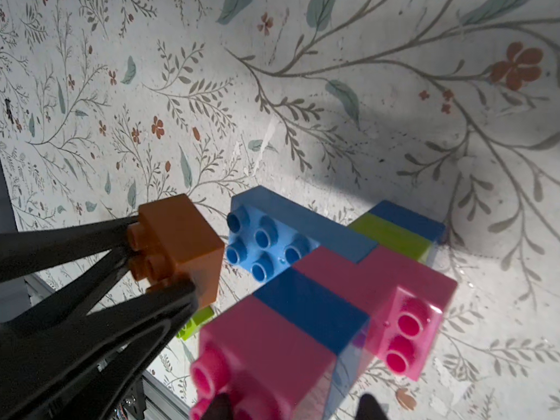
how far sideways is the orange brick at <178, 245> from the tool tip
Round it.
4 cm left
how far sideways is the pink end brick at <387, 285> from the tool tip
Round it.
3 cm right
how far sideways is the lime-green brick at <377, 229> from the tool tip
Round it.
3 cm right
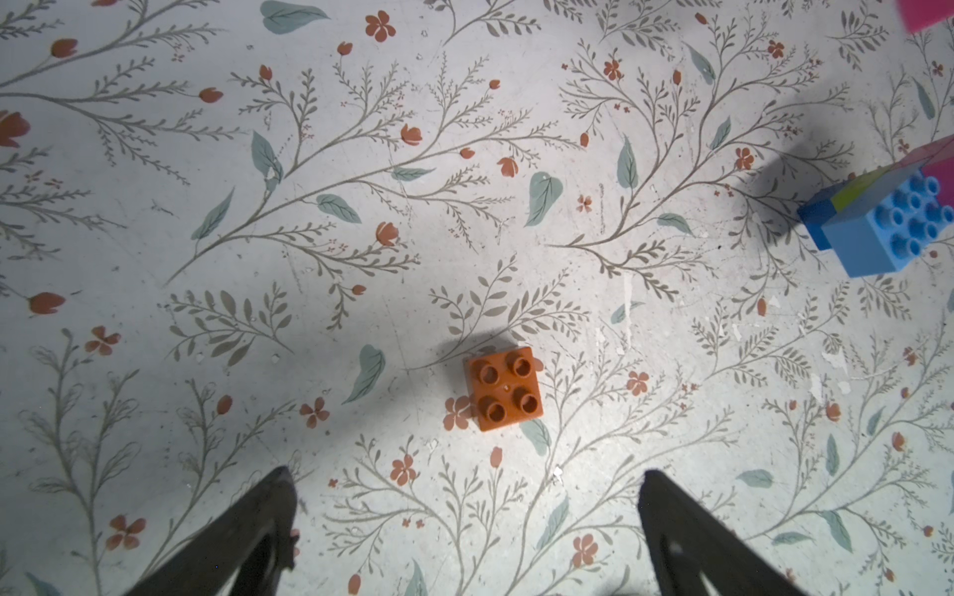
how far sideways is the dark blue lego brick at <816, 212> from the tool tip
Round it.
23 cm right
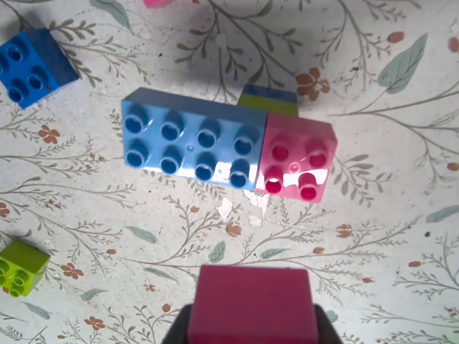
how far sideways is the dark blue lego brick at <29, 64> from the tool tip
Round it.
13 cm left
